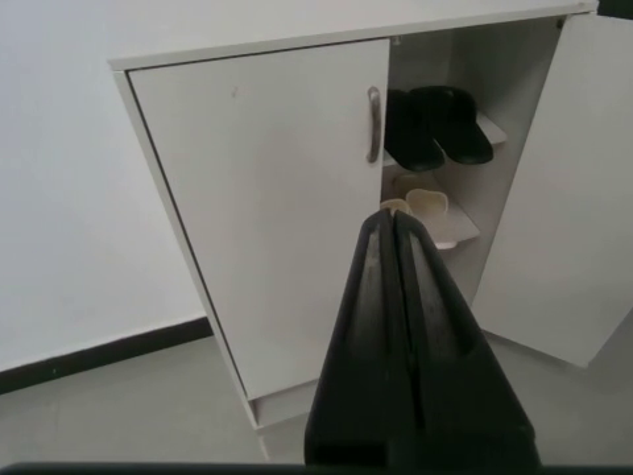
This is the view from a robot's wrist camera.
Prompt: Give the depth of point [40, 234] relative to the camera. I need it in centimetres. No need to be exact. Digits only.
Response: 82

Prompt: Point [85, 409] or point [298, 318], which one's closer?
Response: point [298, 318]

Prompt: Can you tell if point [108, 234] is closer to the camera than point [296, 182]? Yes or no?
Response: no

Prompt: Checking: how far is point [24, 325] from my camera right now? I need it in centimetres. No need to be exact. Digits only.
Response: 94

